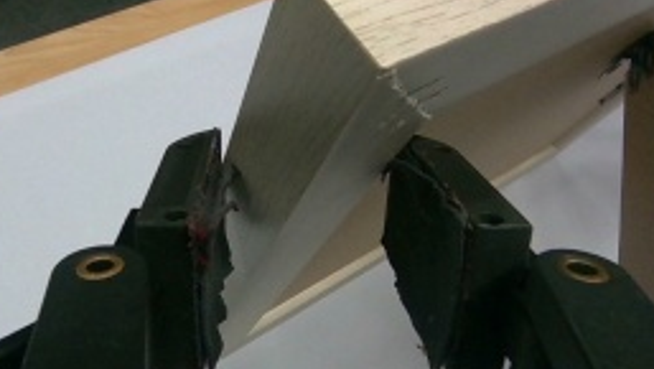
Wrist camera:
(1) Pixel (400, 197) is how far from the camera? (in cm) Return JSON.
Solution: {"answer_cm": 10.1}
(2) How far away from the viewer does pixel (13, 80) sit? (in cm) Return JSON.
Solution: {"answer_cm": 37.0}
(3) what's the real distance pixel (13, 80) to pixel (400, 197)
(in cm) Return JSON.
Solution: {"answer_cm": 36.8}
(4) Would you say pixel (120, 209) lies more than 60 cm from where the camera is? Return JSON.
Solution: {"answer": false}
